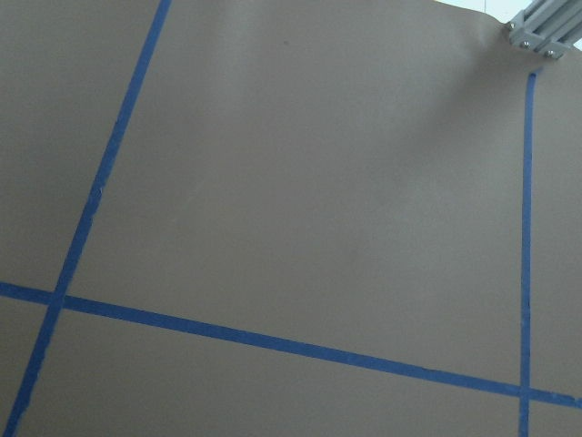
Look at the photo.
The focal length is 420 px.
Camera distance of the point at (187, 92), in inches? About 15.0 inches.
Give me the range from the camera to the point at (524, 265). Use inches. Roughly 16.0 inches.
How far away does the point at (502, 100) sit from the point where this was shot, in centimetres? 45.4 centimetres from the camera.
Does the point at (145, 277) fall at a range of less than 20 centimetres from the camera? No.
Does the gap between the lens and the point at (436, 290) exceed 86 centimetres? No.
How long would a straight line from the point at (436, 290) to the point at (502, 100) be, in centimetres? Close to 22.7 centimetres.
